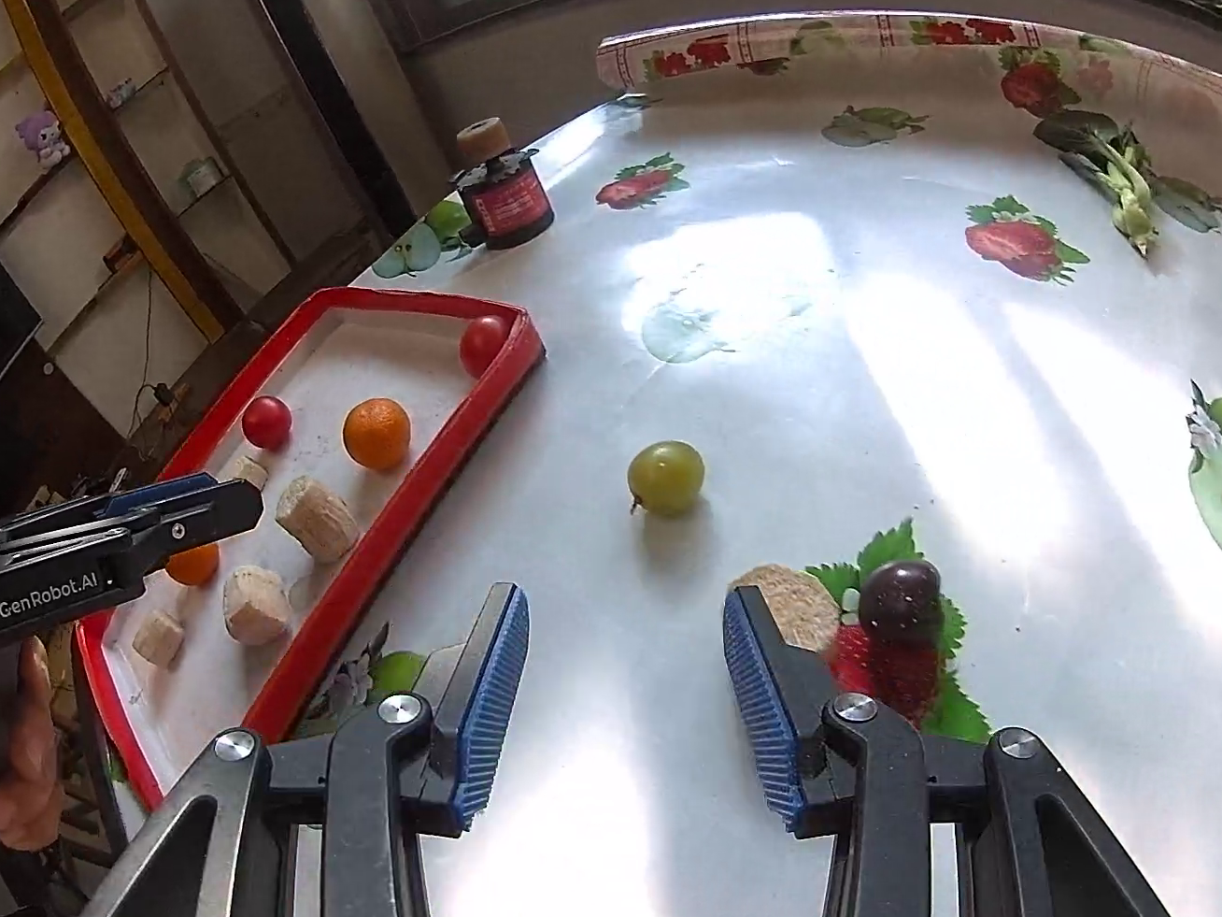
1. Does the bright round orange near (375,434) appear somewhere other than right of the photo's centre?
Yes.
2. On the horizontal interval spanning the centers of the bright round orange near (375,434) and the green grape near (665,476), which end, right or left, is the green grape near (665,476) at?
Right.
